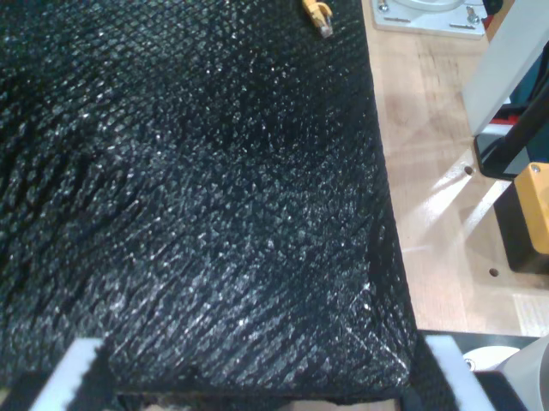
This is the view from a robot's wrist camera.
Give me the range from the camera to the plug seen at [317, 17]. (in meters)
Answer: About 0.436 m
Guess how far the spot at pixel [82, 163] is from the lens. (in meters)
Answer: About 0.314 m
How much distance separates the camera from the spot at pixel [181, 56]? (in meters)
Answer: About 0.381 m
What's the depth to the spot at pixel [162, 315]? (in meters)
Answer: About 0.269 m
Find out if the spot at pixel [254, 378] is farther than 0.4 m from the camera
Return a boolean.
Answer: False
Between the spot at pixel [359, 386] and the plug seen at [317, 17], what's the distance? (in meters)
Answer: About 0.301 m
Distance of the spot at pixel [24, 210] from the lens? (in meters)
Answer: About 0.291 m
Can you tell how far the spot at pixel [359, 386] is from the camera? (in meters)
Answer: About 0.267 m
